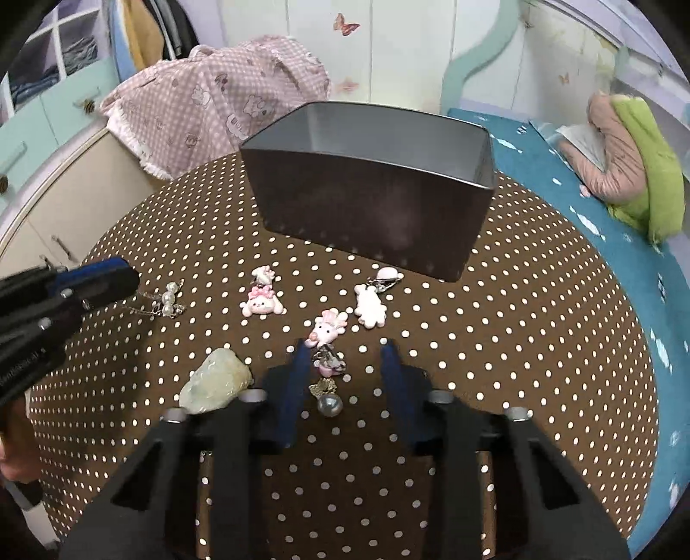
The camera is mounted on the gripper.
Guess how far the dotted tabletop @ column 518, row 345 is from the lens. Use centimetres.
roughly 12.6cm
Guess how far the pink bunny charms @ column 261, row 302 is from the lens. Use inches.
roughly 5.7in
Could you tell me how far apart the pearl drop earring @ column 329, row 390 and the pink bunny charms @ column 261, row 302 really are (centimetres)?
roughly 6.2cm
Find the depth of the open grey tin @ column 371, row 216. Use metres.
roughly 0.140m
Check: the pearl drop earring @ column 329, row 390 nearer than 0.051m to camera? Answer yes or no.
no
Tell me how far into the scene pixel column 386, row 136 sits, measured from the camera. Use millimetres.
roughly 186mm
